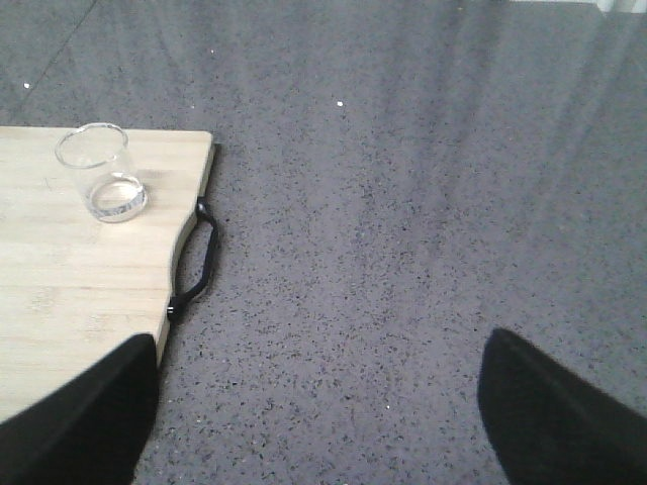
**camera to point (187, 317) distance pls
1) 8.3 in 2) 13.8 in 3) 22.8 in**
2) 13.8 in

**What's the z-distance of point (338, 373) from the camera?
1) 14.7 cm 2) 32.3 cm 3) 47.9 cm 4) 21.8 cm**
2) 32.3 cm

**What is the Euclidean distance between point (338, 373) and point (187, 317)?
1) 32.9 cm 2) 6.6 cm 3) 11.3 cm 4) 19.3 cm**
3) 11.3 cm

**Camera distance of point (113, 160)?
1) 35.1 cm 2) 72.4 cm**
1) 35.1 cm

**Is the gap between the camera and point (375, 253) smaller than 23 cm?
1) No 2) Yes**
1) No

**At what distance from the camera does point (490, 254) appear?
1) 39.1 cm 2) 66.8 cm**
1) 39.1 cm

